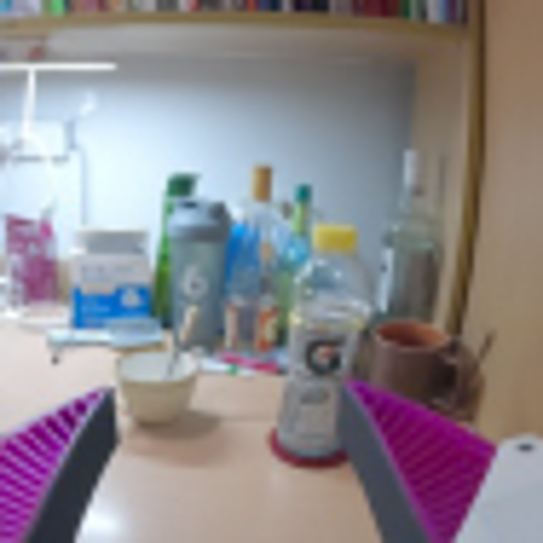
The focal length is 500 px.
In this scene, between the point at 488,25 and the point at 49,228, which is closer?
the point at 488,25

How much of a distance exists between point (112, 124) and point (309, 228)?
481mm

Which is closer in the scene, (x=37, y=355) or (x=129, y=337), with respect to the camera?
(x=37, y=355)

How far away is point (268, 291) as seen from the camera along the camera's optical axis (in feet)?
2.47

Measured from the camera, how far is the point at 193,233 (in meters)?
0.70

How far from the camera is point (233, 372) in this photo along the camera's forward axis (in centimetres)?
69.8

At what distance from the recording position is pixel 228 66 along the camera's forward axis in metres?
0.94

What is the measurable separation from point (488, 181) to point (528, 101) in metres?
0.14

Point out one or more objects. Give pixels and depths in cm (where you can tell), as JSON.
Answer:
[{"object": "clear jar", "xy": [314, 395]}, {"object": "small pale cup", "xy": [153, 389], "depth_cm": 50.5}]

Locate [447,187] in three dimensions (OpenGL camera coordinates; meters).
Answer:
(0.247, 0.110, -0.667)

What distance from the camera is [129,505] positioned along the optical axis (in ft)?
1.32

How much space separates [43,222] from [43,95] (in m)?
0.32

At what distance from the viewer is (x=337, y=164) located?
995 mm

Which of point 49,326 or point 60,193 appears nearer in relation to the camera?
point 49,326

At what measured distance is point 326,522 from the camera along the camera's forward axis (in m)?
0.41

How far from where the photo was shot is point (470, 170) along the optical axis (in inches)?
23.81

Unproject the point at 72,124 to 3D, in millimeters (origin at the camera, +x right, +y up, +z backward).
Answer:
(-409, 296, -949)

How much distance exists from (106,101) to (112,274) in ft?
1.30
